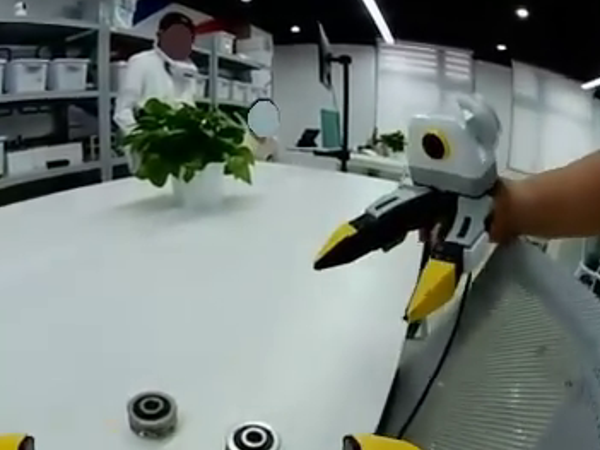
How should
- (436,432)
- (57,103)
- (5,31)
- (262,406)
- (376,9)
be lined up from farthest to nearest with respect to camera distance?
(376,9), (57,103), (5,31), (262,406), (436,432)

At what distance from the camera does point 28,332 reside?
321mm

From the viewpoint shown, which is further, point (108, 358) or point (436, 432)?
point (108, 358)

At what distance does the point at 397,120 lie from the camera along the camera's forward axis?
5.37 metres

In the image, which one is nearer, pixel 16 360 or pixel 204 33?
pixel 16 360

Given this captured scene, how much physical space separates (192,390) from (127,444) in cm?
8.5

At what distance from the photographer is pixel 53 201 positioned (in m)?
0.96

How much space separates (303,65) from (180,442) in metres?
5.92

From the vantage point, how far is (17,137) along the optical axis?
212.3 cm

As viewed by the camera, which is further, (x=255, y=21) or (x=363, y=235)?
(x=255, y=21)

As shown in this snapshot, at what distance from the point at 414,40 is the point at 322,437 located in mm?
5950

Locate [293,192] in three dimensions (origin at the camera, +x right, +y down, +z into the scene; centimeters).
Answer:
(-2.2, -11.4, 127.6)

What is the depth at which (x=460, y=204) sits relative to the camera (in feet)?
0.92

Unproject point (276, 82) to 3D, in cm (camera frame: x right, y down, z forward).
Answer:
(-28.1, -232.2, 563.2)

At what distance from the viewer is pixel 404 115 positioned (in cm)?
531.4

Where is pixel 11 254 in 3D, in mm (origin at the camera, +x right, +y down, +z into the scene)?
(-545, 40, 530)

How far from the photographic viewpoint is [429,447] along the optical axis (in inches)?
9.62

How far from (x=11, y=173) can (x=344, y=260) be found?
2536mm

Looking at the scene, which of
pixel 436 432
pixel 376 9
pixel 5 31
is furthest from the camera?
pixel 376 9

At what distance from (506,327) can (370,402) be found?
0.15 metres

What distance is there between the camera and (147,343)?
35.3 centimetres

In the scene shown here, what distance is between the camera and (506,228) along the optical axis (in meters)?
0.31

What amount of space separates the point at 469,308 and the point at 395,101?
5557 mm
